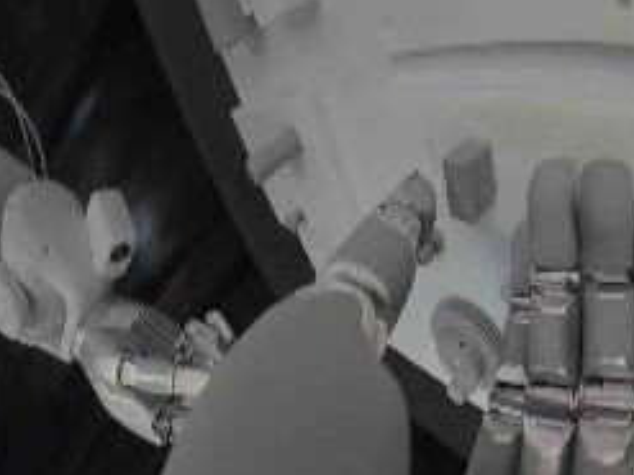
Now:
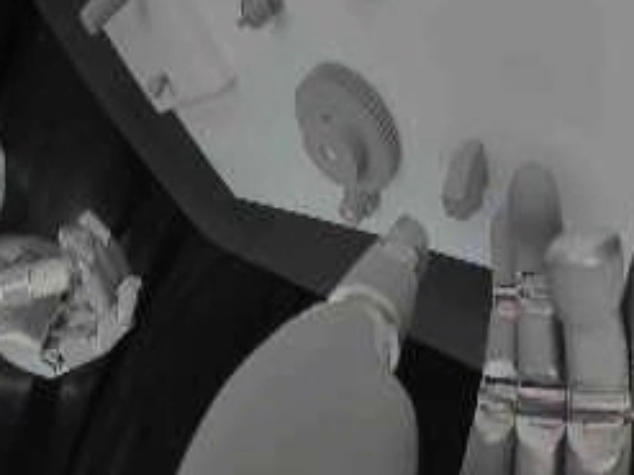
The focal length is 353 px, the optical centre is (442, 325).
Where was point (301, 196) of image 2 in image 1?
[402, 342]
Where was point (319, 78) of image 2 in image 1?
[462, 313]
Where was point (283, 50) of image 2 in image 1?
[431, 269]
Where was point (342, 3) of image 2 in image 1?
[496, 281]
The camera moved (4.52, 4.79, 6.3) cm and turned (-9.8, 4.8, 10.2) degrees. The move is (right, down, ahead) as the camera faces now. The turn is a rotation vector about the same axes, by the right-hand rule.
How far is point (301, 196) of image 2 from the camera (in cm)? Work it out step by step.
In image 1: (402, 342)
Lens distortion: too large to triangulate
Depth by eye: about 25.9 cm
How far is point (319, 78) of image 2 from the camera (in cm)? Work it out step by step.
In image 1: (462, 313)
Lens distortion: too large to triangulate
Depth by eye: about 13.7 cm
